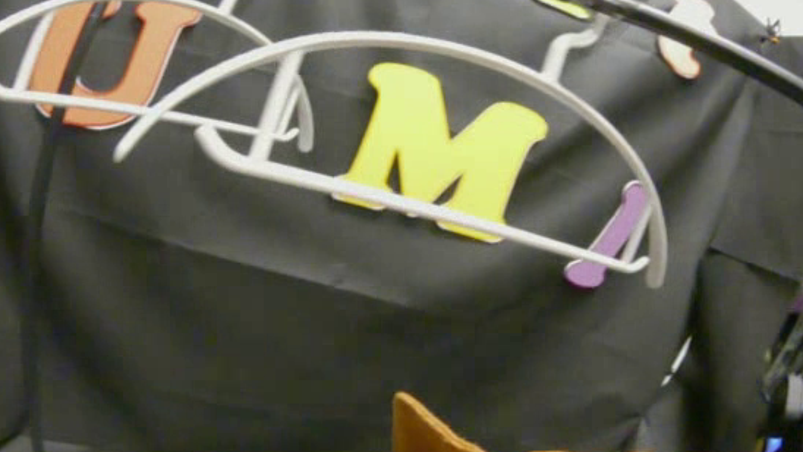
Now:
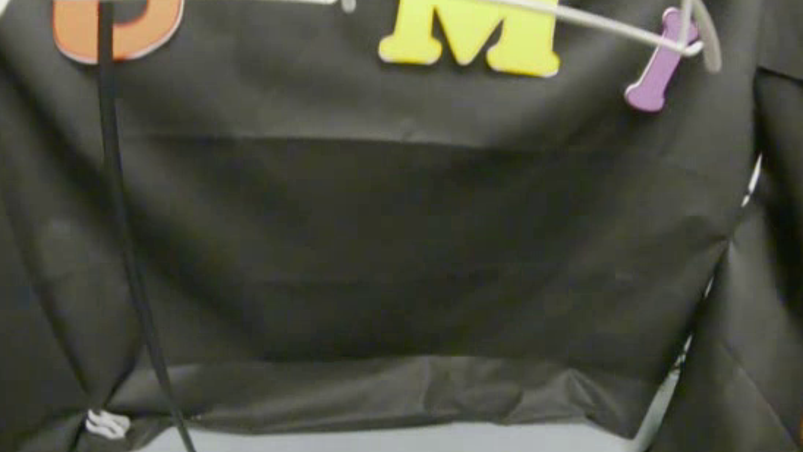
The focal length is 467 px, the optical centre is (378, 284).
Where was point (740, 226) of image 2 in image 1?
[655, 405]
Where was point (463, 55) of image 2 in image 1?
[412, 208]
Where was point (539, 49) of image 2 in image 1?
[490, 212]
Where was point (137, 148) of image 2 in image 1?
[70, 225]
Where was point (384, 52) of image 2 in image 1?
[335, 189]
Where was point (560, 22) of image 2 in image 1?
[517, 187]
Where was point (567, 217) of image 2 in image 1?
[479, 382]
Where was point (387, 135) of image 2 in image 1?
[316, 274]
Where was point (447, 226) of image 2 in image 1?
[355, 373]
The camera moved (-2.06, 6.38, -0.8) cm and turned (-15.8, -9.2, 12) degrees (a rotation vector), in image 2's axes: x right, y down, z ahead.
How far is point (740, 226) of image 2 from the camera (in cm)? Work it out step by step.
Same point in image 1: (655, 405)
Lens distortion: too large to triangulate
Depth ≈ 79.9 cm
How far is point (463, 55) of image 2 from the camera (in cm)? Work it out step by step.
Same point in image 1: (412, 208)
Lens distortion: too large to triangulate
Depth ≈ 65.2 cm
